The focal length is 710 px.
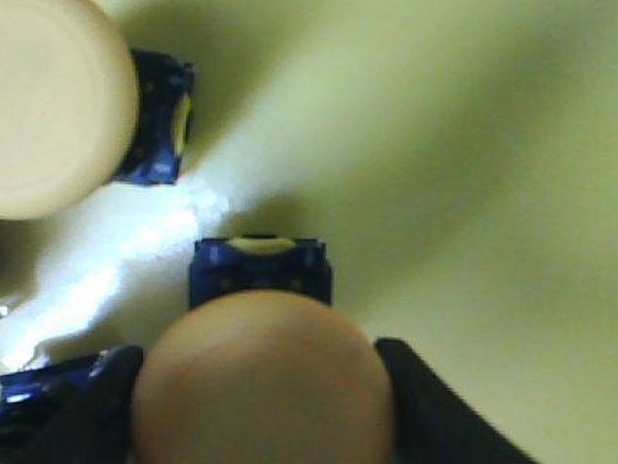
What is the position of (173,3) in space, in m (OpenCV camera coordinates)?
(-0.035, -0.059, 0.179)

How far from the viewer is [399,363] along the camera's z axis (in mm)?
105

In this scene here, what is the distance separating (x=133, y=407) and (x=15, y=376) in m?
0.089

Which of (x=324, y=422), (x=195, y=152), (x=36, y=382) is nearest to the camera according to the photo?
(x=324, y=422)

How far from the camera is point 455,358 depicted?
19.2cm

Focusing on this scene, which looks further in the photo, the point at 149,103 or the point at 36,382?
the point at 36,382

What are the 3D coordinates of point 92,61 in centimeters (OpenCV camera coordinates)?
(-3.4, -2.7, 10.7)

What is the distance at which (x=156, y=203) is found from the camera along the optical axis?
185mm

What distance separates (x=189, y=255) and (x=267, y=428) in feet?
0.317

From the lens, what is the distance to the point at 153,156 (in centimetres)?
14.3

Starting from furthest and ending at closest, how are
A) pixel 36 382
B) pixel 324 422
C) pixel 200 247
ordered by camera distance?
pixel 36 382, pixel 200 247, pixel 324 422

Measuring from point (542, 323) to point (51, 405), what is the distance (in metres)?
0.123

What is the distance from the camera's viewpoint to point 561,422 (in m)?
0.194

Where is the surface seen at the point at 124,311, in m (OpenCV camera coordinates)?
(-0.050, 0.022, 0.189)

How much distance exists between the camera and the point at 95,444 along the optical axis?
3.26 inches

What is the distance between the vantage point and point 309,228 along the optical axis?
18.7 cm

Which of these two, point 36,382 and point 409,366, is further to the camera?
point 36,382

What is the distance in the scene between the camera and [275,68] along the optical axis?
0.181m

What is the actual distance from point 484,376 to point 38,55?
139 millimetres

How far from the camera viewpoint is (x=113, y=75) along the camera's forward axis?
0.108 meters

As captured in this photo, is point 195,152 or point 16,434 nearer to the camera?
point 16,434

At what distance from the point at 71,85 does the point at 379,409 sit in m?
0.067

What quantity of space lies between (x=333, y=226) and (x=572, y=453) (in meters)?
0.086
